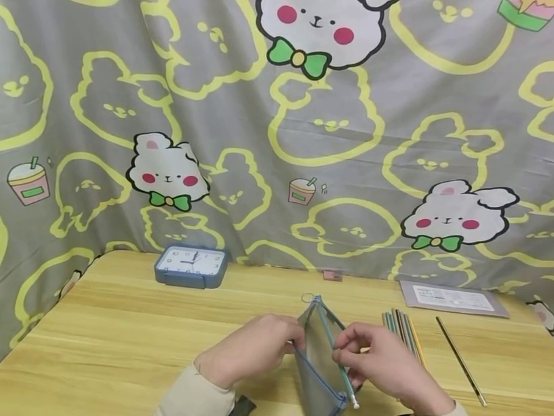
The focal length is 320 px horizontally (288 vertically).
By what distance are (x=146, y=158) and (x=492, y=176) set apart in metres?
0.670

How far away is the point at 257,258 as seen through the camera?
0.761 meters

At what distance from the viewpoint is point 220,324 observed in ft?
1.995

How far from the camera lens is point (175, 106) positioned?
0.543m

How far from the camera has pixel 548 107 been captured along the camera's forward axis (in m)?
0.505

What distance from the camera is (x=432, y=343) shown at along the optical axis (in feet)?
1.965

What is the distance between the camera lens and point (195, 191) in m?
0.664

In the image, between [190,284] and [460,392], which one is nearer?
[460,392]

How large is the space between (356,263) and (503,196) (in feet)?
1.079

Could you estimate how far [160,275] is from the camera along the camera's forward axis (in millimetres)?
678

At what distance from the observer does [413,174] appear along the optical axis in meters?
0.598

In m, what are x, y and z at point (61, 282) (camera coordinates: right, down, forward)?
(-0.423, 0.162, 0.624)

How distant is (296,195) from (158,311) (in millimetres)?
374

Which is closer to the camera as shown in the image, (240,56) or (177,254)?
(240,56)

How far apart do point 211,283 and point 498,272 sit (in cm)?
63.0

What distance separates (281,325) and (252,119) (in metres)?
0.383

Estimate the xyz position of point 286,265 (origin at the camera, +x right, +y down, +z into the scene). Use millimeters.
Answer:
(24, 154, 766)

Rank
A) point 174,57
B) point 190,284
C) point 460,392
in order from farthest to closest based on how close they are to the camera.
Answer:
point 190,284
point 460,392
point 174,57

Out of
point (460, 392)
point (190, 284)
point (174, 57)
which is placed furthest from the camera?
point (190, 284)

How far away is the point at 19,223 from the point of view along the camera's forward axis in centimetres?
52.2

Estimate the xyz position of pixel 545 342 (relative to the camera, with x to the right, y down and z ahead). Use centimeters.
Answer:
(52.2, 29.1, 60.4)

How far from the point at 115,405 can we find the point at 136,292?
0.245 m
